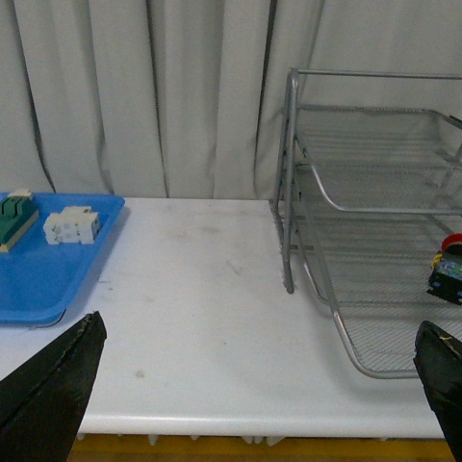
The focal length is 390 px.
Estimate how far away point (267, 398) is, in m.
0.375
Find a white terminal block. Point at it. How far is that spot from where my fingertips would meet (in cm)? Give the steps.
Where the fingertips would meet: pixel (253, 317), depth ≈ 10.2 cm
White terminal block: pixel (72, 226), depth ≈ 60.5 cm
Ahead = object depth − fingertip depth = 60.5 − 10.2 = 50.3 cm
Right of the fingertips ≈ -24.0 cm
Down from the fingertips ≈ -3.8 cm
Total distance = √(ahead² + right² + down²) = √(50.3² + (-24.0)² + (-3.8)²) = 55.9 cm
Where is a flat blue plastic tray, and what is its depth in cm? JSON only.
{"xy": [9, 261], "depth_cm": 56.9}
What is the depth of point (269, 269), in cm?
56.2
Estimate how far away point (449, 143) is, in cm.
65.0
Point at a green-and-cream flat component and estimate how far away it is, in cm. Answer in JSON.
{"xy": [6, 219], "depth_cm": 64.0}
